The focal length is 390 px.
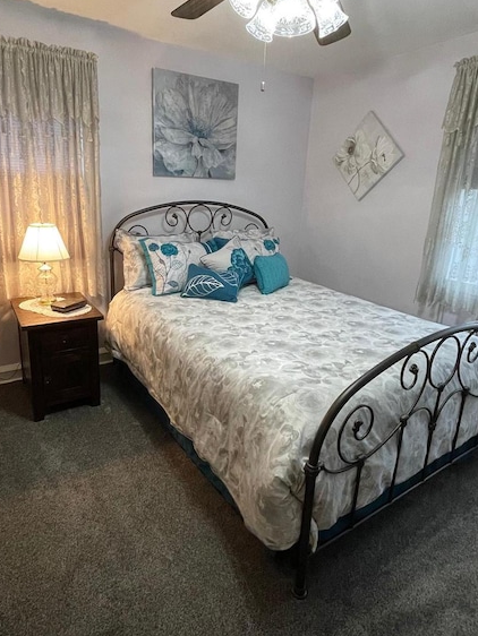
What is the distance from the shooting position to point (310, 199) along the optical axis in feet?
12.9

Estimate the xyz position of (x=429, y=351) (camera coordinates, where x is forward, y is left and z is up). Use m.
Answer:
(1.91, -0.90, -0.15)

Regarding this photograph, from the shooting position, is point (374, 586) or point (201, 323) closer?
point (374, 586)

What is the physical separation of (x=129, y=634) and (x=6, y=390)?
195 cm

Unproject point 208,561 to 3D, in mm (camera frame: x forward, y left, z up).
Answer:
(1649, 127, -976)

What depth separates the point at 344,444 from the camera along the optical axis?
1462 millimetres

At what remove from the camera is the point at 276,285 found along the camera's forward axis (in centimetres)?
293

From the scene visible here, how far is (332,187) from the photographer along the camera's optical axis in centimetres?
371

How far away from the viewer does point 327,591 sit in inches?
62.2

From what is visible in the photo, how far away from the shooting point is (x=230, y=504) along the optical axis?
1899 millimetres

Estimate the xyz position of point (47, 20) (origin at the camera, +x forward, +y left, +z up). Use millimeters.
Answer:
(2331, 1259, 1957)

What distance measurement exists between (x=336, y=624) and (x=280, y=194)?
3.33 metres

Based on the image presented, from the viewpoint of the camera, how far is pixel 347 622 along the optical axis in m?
1.48

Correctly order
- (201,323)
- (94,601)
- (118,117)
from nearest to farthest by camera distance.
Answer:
(94,601) → (201,323) → (118,117)

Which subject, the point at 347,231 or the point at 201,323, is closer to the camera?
the point at 201,323

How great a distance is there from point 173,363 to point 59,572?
0.95 metres

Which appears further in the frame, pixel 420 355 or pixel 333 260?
pixel 333 260

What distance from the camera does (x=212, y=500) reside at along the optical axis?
1.95 m

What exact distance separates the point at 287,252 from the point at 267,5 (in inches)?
108

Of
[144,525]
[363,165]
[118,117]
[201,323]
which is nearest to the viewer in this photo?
[144,525]

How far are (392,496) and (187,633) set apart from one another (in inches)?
38.5

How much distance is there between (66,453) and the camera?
218cm

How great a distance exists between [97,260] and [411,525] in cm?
254
